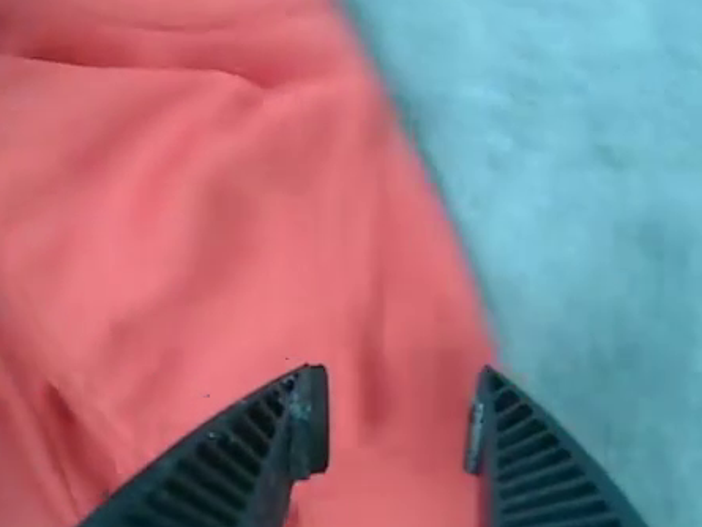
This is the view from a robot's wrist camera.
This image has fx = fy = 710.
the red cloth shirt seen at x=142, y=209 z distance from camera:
19.3 centimetres
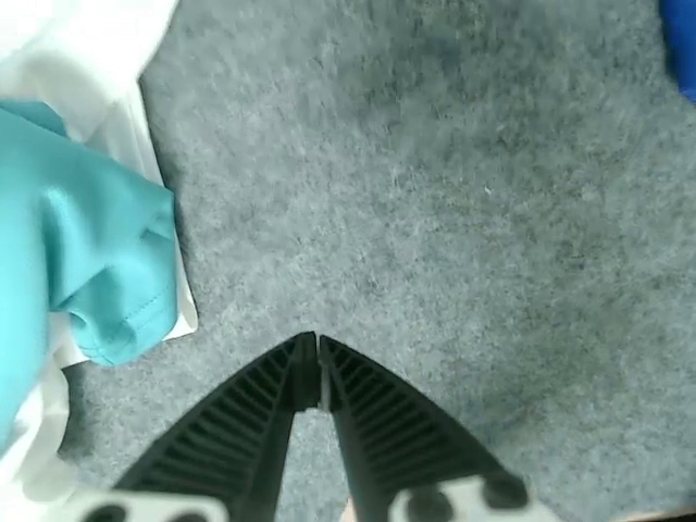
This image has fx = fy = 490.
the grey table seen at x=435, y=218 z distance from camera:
21.7 centimetres
